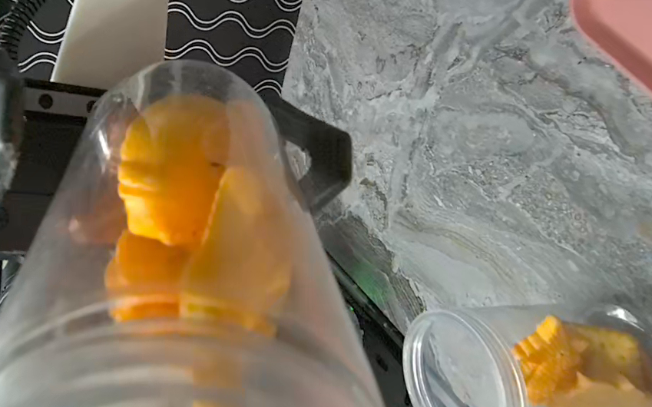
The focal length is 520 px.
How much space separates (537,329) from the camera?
32.9cm

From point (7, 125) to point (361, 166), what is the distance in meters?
0.45

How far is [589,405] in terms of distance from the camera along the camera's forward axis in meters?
0.32

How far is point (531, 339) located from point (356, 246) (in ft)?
0.81

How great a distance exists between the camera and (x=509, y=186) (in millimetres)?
421

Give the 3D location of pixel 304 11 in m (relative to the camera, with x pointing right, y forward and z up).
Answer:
(-0.028, 0.640, 0.223)

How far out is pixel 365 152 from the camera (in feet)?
1.79

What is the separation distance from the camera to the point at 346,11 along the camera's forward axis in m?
0.57

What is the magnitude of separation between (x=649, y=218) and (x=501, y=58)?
134mm

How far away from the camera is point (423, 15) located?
48.3 cm

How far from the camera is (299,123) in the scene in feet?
0.59

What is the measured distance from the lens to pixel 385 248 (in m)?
0.52

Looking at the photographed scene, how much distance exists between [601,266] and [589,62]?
115mm

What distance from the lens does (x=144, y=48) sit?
20.5cm

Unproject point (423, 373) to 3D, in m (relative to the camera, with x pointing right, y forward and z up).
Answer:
(0.045, 0.318, -0.082)

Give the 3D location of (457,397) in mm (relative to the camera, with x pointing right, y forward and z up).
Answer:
(58, 301, -86)

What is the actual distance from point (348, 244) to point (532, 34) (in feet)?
0.83
